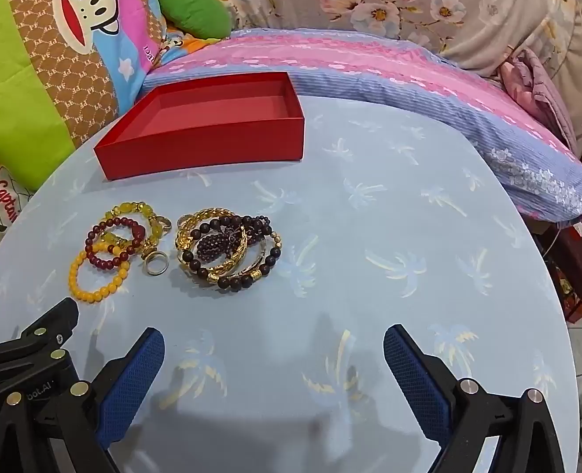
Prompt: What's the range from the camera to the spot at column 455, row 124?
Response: 45.1 cm

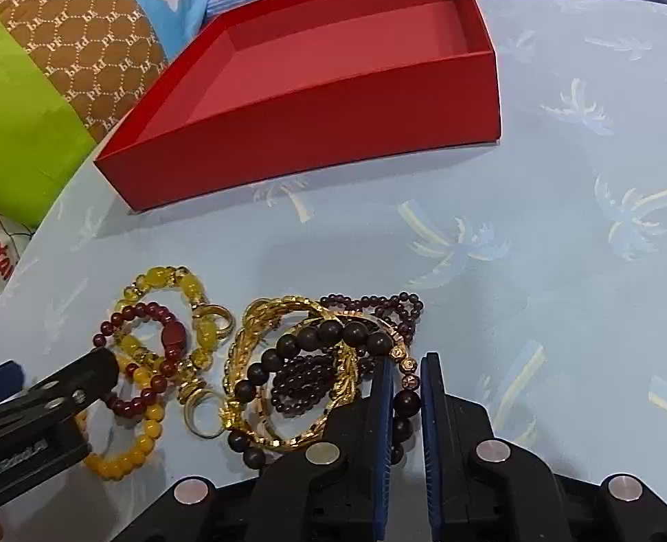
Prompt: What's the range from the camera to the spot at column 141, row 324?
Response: 20.8 cm

